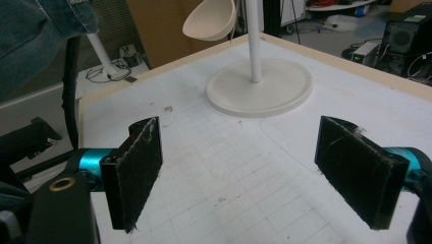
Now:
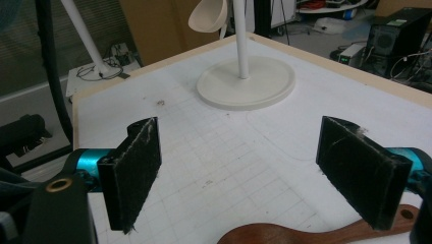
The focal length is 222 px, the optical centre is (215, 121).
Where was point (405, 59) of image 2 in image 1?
[423, 57]
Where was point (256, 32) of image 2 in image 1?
[265, 31]
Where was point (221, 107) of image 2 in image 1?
[233, 114]
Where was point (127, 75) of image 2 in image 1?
[134, 79]
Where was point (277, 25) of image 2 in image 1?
[287, 24]
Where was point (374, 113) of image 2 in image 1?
[404, 121]
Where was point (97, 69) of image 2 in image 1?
[105, 71]
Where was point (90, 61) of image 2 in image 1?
[98, 63]
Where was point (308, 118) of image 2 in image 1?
hidden
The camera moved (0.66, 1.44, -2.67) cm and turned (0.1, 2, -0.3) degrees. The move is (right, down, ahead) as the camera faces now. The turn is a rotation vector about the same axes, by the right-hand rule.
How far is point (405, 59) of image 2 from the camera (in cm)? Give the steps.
Match in image 1: (423, 57)
Lens distortion: small
Corrected for the turn = (423, 57) rotated by (-0.1, -2, 0.3) degrees = (409, 60)
Disparity in x = 409 - 405 = 4 px, too small to triangulate
Depth by eye ≈ 131.9 cm
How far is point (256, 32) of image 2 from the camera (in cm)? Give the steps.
Match in image 1: (265, 31)
Lens distortion: small
Corrected for the turn = (265, 31) rotated by (-0.1, -2, 0.3) degrees = (257, 32)
Disparity in x = 257 - 256 = 1 px, too small to triangulate
Depth by eye ≈ 151.4 cm
